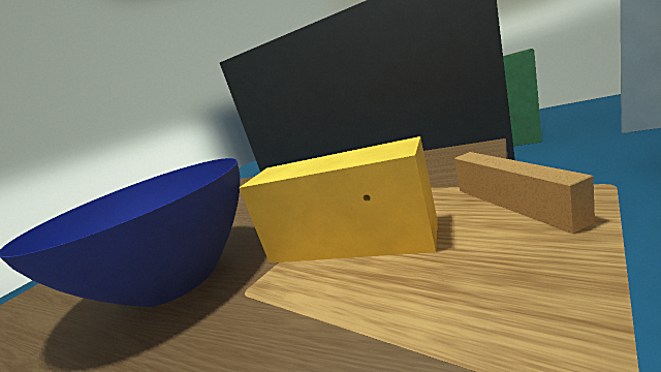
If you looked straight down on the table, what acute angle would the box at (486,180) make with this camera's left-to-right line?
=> 74 degrees
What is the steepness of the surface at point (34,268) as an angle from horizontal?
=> 76 degrees
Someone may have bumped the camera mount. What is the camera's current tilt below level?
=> 18 degrees
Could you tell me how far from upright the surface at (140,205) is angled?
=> 23 degrees
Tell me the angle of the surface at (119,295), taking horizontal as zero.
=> 53 degrees
